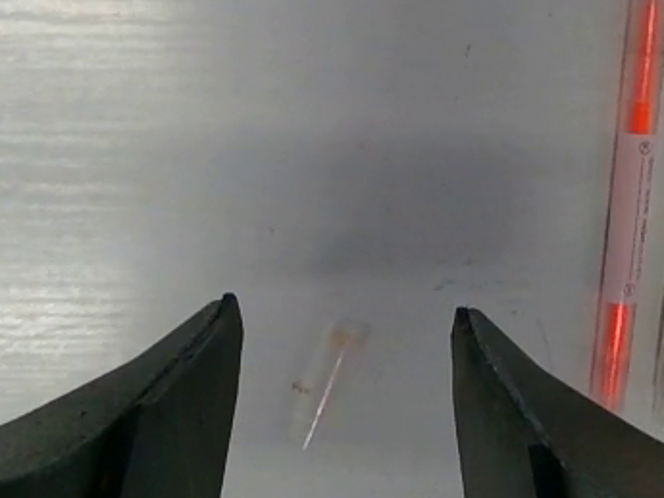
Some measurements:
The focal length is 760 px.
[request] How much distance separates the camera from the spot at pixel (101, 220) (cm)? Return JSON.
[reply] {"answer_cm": 19.3}
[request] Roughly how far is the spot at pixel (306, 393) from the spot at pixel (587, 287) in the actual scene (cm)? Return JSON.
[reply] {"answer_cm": 8.7}
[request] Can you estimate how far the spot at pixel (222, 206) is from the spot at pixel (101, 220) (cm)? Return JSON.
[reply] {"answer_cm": 3.0}
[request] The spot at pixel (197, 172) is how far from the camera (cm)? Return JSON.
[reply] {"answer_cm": 19.3}
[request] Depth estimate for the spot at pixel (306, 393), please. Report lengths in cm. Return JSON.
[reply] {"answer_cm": 21.4}
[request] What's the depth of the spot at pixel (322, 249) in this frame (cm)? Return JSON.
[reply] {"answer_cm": 20.3}
